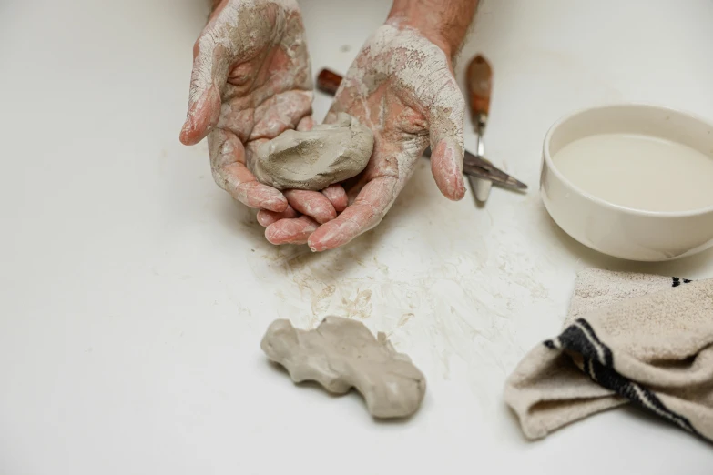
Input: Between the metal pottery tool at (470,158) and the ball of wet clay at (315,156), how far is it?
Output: 14.7 centimetres
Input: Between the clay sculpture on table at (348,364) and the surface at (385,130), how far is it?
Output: 20.5 centimetres
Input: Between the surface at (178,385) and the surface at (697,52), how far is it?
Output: 51.9 centimetres
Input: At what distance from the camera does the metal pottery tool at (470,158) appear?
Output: 73.2 centimetres
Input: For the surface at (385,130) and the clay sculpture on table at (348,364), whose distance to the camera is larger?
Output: The surface at (385,130)
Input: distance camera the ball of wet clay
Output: 65.0 centimetres
